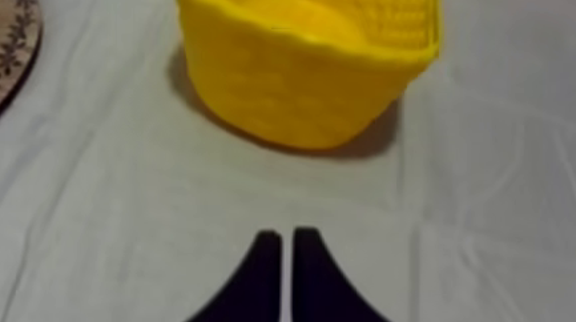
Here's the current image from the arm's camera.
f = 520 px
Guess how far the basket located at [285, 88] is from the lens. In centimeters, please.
Roughly 32.5 cm.
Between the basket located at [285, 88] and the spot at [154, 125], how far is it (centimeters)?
About 10.3 cm apart.
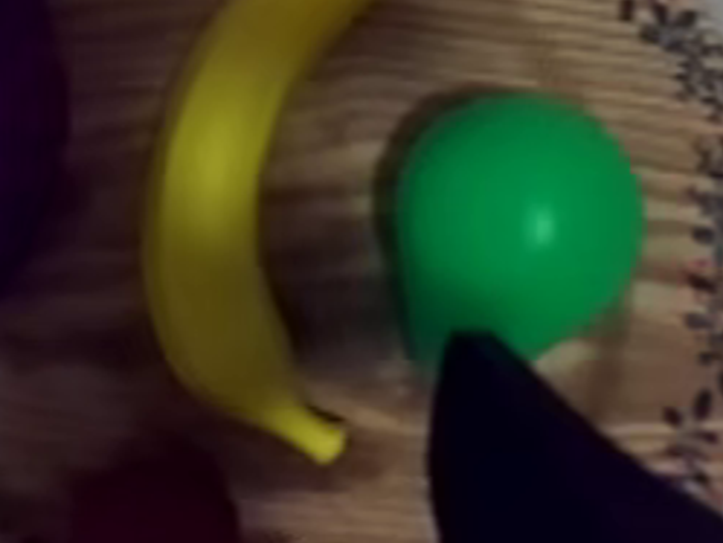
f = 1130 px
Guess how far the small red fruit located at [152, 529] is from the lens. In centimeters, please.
Roughly 28.7 cm.
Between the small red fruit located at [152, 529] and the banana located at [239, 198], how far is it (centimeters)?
About 9.0 cm apart.
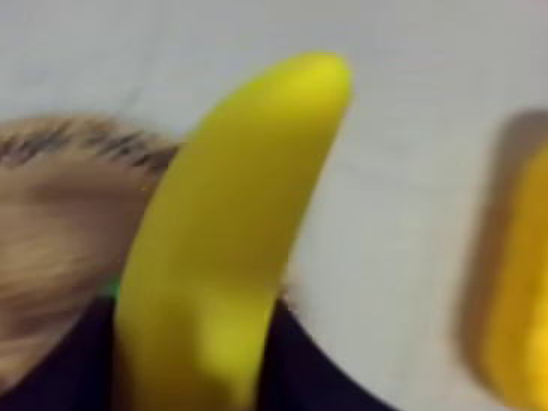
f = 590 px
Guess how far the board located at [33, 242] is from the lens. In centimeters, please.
Roughly 35.2 cm.
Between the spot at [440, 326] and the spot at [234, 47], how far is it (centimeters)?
About 24.0 cm apart.
